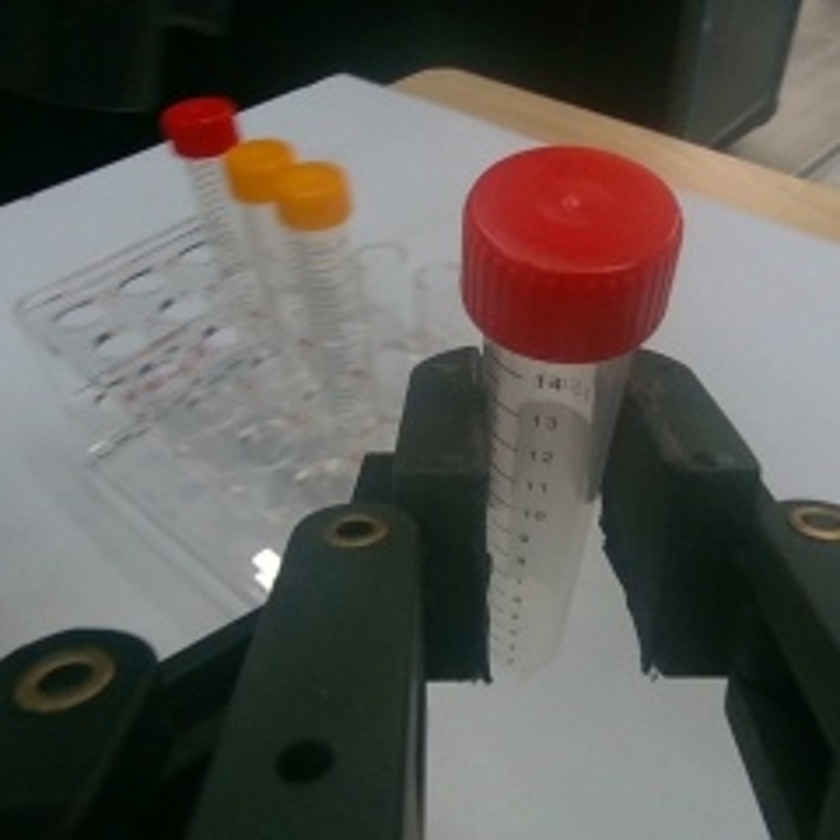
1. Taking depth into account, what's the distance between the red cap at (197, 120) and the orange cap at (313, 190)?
5.0 cm.
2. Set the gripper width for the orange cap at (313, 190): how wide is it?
1.9 cm.
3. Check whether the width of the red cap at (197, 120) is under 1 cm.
No.
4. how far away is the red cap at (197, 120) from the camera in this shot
22.1 cm.
